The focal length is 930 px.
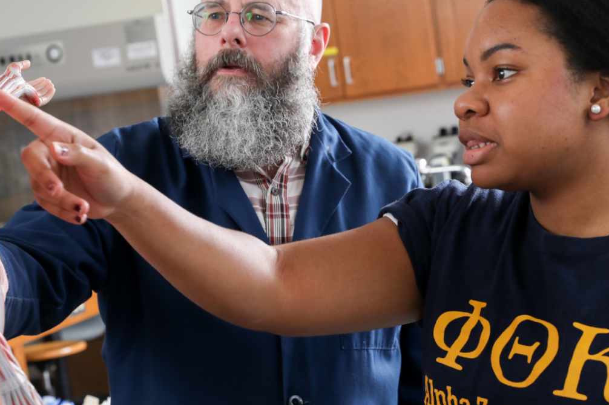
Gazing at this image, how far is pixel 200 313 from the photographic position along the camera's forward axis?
121cm

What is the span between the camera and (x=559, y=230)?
1.04 meters

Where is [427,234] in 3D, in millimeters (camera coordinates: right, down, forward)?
(153, 41, 1157)

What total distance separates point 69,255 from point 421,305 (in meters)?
0.44

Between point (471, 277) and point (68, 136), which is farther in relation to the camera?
point (471, 277)

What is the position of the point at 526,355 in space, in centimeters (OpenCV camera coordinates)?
(23, 16, 97)

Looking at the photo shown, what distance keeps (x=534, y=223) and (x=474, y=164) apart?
107 mm

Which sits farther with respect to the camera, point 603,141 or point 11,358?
point 603,141

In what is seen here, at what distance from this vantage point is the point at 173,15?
4415mm

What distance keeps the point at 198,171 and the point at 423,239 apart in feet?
1.16

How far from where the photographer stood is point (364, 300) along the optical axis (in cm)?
111

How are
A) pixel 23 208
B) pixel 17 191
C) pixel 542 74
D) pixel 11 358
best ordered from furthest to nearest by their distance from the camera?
pixel 17 191 > pixel 23 208 > pixel 542 74 > pixel 11 358

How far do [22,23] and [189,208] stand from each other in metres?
3.52

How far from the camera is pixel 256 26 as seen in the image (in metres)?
1.31

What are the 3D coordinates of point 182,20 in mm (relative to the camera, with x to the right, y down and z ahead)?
(-586, -874, 4478)

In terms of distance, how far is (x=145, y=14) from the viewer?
4323mm

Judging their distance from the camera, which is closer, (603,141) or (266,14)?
(603,141)

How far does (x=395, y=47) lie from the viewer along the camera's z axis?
475cm

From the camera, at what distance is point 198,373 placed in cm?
121

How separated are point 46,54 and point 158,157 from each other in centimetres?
340

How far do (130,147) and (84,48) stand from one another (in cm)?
330

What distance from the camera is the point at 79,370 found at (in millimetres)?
4486

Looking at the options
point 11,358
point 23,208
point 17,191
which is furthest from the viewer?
point 17,191
